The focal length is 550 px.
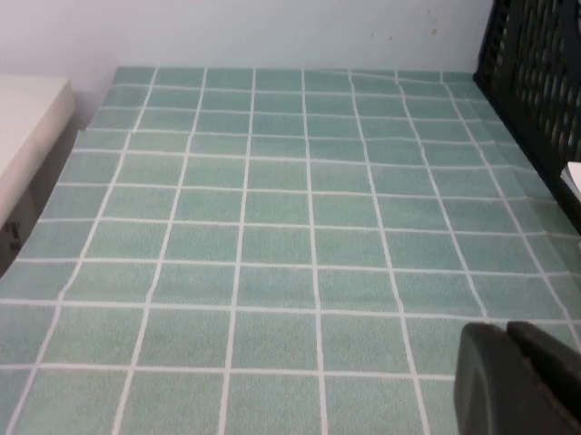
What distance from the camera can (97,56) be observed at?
0.541 meters

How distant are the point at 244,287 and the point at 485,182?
0.708 ft

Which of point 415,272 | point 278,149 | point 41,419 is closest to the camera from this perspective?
point 41,419

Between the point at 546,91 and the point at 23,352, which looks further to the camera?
the point at 546,91

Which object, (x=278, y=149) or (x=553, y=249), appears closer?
(x=553, y=249)

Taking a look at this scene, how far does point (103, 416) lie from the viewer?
0.853ft

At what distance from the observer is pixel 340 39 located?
554 millimetres

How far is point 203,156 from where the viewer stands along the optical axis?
438 mm

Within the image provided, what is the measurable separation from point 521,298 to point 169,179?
0.830 ft

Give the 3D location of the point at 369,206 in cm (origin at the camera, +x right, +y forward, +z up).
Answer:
(5.5, 40.0, 1.2)

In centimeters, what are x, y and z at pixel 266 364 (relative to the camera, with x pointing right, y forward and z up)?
(-1.4, 28.8, -7.4)

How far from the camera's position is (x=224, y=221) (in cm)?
37.6

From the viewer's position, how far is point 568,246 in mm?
374

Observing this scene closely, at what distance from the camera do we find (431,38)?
1.839ft

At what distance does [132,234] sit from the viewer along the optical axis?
36.0 centimetres

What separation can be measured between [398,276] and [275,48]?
1.011ft

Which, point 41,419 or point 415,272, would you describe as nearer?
point 41,419

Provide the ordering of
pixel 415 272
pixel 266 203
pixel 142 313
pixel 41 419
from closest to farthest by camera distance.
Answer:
pixel 41 419, pixel 142 313, pixel 415 272, pixel 266 203

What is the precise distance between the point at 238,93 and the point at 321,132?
10.0cm

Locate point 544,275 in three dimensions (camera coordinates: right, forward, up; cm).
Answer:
(15.8, 35.0, -3.3)

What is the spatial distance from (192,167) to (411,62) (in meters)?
0.279

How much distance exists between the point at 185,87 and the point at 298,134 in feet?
0.427

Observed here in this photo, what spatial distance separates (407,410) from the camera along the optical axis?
27.2cm
